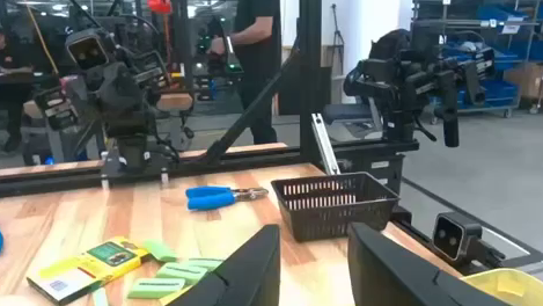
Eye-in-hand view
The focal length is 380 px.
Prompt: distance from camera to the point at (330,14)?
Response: 5169 millimeters

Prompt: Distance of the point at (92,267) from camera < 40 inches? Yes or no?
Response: Yes

